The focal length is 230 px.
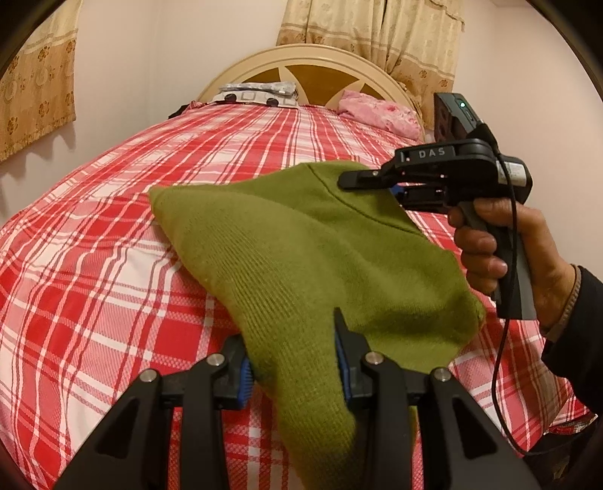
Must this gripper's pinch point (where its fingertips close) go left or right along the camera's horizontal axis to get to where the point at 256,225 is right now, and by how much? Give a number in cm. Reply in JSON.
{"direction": "left", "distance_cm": 2.2}

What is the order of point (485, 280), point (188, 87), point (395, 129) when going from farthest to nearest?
point (188, 87) > point (395, 129) > point (485, 280)

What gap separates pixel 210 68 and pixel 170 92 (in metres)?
0.407

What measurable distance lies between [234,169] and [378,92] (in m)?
1.654

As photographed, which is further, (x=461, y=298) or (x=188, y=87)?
(x=188, y=87)

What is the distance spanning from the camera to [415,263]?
16.6 centimetres

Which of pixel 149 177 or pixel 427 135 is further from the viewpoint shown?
pixel 427 135

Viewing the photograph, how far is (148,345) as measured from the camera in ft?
0.442

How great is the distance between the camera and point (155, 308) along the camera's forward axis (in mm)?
158

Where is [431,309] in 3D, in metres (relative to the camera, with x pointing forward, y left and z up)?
(0.145, -0.100, -0.038)

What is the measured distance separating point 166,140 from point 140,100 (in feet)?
5.056

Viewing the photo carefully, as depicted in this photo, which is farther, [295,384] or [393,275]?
[393,275]

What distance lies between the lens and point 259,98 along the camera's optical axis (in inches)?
46.14

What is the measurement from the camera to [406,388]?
0.066 m

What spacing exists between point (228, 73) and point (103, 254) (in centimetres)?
180.6

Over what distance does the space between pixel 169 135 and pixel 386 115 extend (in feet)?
4.101

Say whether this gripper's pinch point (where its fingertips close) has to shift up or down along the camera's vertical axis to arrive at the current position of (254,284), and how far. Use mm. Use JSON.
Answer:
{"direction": "up", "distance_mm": 22}

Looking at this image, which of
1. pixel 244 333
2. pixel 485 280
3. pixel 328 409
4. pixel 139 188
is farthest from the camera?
pixel 139 188

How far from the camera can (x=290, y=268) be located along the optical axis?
4.43 inches

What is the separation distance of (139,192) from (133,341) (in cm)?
24.2

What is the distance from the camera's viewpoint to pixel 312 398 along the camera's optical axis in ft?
0.237

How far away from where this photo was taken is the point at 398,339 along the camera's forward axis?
0.143 meters

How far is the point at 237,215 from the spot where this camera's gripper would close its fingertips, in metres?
0.072

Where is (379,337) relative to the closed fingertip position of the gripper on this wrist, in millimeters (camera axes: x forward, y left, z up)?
(11, -57, -19)

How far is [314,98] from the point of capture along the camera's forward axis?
4.681ft

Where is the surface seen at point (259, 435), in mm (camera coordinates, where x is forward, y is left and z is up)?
(108, 21, -108)

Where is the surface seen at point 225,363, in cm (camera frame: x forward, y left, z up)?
(7.7, 2.6, -4.0)
